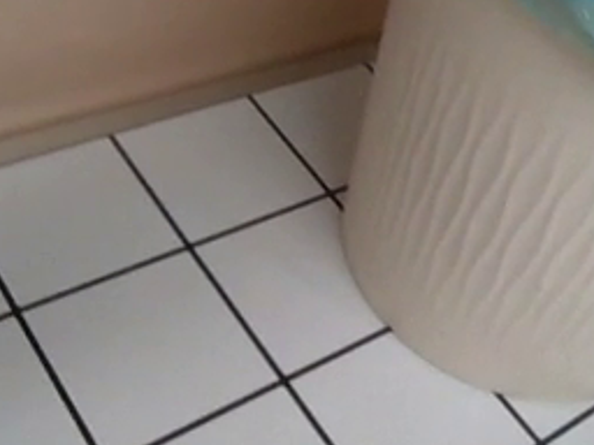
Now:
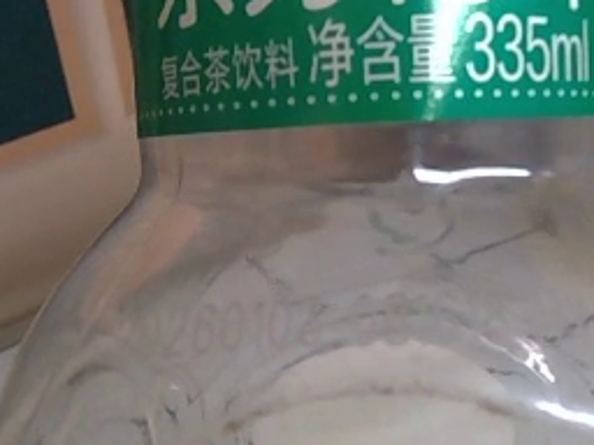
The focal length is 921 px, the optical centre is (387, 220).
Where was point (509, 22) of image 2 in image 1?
out of view
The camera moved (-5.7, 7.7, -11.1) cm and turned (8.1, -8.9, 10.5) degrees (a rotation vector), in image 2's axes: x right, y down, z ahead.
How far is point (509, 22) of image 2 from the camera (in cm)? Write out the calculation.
Same point in image 1: out of view, so can't triangulate
Depth by eye ≈ 6.9 cm
